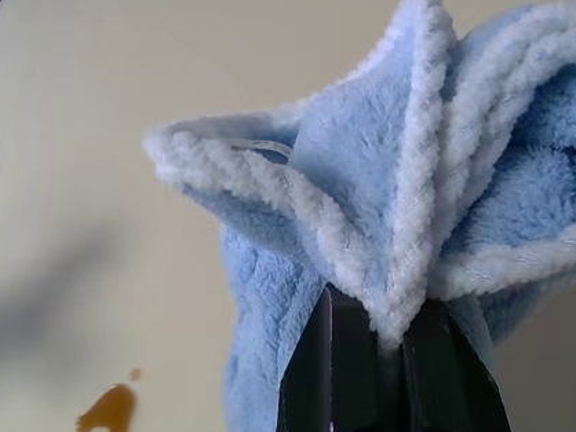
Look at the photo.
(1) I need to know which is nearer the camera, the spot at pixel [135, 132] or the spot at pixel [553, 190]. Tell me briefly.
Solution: It's the spot at pixel [553, 190].
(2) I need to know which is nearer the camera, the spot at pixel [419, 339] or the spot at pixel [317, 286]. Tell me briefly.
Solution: It's the spot at pixel [419, 339].
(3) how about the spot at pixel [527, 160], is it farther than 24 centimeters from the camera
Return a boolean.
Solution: false
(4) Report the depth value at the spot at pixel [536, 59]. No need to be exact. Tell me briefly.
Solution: It's about 10 centimeters away.
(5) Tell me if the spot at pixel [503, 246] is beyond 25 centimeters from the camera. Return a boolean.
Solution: false
